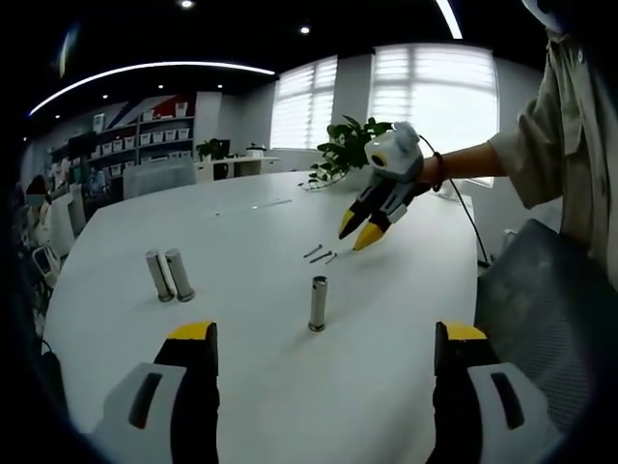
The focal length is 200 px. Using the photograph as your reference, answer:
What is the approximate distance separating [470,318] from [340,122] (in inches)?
122.22

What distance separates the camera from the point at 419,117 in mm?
2004

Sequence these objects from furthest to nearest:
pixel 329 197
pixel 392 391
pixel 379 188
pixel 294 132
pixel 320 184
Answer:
pixel 294 132, pixel 320 184, pixel 329 197, pixel 379 188, pixel 392 391

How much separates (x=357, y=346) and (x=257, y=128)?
199.19 inches

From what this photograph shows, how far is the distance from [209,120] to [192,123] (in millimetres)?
460

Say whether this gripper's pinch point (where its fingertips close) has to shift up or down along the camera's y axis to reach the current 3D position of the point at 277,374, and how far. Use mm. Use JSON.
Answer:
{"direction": "down", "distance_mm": 63}

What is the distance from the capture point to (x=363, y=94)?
7.698 feet

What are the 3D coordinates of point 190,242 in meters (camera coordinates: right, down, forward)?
(-0.264, 0.013, 0.346)

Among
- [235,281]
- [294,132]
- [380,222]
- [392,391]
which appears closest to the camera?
[392,391]

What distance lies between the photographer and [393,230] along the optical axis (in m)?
0.497

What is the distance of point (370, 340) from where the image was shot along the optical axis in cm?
19.1

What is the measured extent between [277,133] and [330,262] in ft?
13.857

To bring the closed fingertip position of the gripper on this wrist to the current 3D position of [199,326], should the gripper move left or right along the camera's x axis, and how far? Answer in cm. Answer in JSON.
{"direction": "left", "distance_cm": 6.9}

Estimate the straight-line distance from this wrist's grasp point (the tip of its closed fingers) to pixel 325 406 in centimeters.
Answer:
7.8

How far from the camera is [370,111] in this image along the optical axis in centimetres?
240.1

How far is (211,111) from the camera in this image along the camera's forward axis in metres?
3.957

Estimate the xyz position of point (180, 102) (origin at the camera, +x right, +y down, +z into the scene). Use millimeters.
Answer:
(-3428, -3179, 3207)

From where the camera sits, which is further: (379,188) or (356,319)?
(379,188)

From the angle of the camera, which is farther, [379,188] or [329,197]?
[329,197]

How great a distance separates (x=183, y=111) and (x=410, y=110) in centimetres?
483.1

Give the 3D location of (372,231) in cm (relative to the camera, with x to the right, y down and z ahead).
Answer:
(7.1, -0.6, 29.1)

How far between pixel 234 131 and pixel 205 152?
242.4 cm

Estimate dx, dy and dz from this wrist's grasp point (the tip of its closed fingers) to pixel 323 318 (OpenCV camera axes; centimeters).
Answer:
(-0.4, 2.6, 8.3)

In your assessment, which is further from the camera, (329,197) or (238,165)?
(238,165)

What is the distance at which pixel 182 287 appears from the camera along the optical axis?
20.1 cm

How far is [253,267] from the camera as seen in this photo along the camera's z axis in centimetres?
29.7

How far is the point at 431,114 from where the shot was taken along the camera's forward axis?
6.203 ft
